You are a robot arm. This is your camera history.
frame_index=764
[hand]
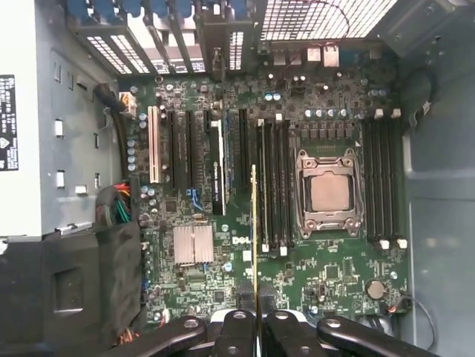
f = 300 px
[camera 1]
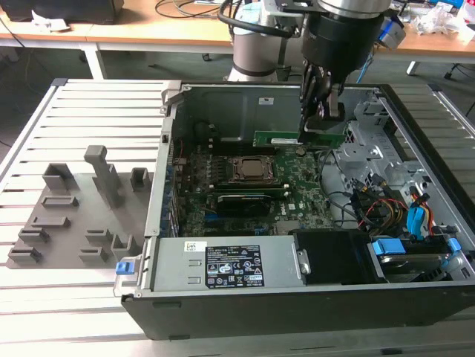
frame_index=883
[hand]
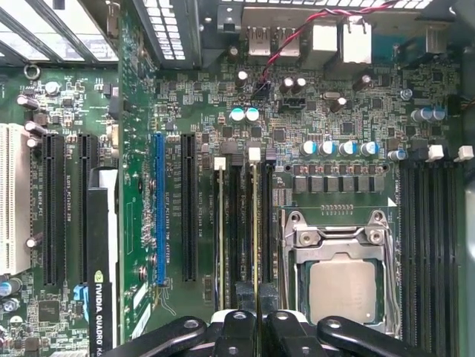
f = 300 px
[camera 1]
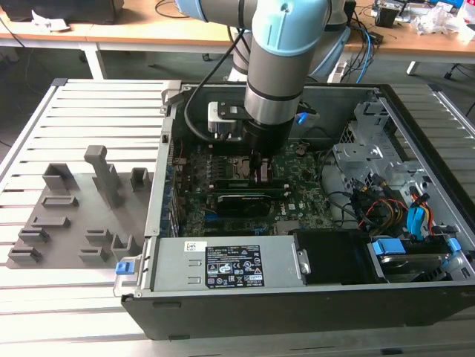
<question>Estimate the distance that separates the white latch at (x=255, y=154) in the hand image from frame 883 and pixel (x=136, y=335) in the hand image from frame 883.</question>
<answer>10.8 cm</answer>
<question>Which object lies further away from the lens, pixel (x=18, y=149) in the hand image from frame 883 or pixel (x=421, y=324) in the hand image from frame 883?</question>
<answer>Pixel (x=421, y=324) in the hand image from frame 883</answer>
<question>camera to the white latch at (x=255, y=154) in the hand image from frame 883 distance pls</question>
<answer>17.0 cm</answer>
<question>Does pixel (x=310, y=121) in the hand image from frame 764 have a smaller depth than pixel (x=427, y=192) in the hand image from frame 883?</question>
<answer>Nope</answer>
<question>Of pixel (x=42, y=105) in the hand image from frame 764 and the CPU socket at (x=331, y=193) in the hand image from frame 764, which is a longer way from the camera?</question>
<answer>The CPU socket at (x=331, y=193) in the hand image from frame 764</answer>
